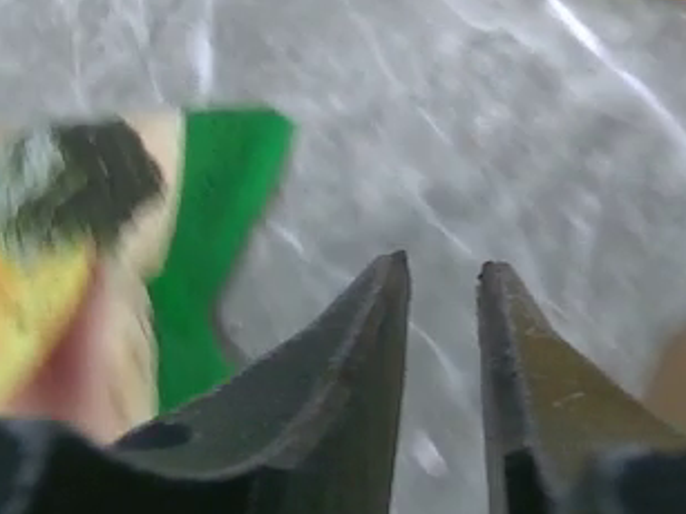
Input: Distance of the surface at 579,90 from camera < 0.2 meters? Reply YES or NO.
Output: NO
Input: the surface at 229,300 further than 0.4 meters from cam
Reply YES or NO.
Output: NO
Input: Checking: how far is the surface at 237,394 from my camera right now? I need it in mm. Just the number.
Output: 92
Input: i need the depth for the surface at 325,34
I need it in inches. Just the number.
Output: 12
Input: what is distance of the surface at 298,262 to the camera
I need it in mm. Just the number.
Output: 302
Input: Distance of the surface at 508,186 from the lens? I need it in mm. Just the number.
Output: 308
